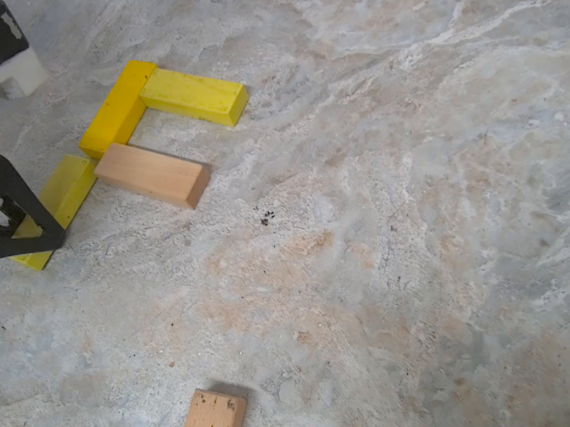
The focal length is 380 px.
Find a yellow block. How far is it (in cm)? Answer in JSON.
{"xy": [212, 100], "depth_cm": 30.6}
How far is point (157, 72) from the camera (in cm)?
33.0
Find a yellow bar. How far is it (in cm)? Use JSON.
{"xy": [121, 112], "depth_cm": 32.2}
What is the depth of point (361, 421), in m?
0.22
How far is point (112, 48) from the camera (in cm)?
38.1
